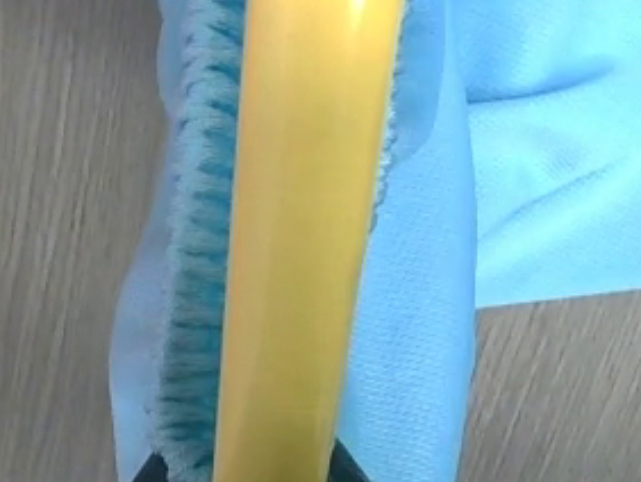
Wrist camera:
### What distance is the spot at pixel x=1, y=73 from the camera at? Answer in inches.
Looks like 11.6 inches.

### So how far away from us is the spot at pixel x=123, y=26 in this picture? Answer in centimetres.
It's roughly 28.6 centimetres from the lens.

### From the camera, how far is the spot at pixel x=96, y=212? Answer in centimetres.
Somewhere near 30.6 centimetres.

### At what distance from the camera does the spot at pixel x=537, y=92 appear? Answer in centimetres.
I'd estimate 25.9 centimetres.

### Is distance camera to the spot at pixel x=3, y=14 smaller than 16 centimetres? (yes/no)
no

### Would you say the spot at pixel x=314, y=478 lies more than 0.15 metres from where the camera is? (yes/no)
no

